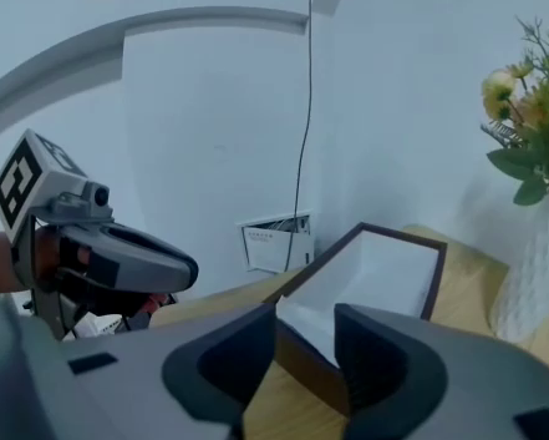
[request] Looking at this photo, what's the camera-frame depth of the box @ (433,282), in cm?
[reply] 13.5cm
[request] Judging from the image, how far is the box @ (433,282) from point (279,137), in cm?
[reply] 64.6cm
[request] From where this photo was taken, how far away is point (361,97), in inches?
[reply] 18.9in
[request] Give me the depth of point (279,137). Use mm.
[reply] 652mm
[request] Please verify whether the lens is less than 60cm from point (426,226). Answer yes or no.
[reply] Yes
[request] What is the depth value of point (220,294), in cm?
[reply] 30.8cm
